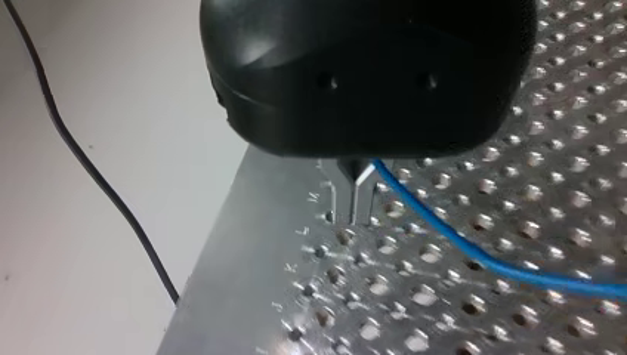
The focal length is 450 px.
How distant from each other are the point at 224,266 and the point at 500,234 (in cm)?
13.3

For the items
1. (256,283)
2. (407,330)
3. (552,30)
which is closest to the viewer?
(407,330)

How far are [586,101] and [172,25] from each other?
30.8 cm

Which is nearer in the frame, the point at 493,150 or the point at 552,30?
the point at 493,150

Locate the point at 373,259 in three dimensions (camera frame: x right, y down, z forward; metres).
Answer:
(0.026, 0.032, 0.212)

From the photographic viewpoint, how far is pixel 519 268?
0.196m

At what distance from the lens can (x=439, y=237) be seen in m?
0.212

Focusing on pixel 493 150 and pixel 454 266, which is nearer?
pixel 454 266

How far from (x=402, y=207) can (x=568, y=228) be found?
0.074 metres

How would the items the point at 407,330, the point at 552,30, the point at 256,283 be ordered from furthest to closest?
1. the point at 552,30
2. the point at 256,283
3. the point at 407,330

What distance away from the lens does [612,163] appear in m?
0.215

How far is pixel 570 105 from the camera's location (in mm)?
237

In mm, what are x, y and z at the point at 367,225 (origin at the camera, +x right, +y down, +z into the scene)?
(24, 17, 222)

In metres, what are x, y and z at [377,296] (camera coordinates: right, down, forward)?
(0.027, 0.047, 0.202)

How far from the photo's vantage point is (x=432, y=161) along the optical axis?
0.236m

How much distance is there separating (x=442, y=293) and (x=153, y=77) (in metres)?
0.264

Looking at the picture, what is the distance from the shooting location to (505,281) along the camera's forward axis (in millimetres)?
195

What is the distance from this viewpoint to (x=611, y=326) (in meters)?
0.178

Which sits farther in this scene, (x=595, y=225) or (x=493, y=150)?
(x=493, y=150)

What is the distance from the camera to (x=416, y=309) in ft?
0.642

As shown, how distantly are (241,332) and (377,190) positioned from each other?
0.097 meters

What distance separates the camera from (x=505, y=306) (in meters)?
0.190

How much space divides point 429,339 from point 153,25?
33.3 centimetres
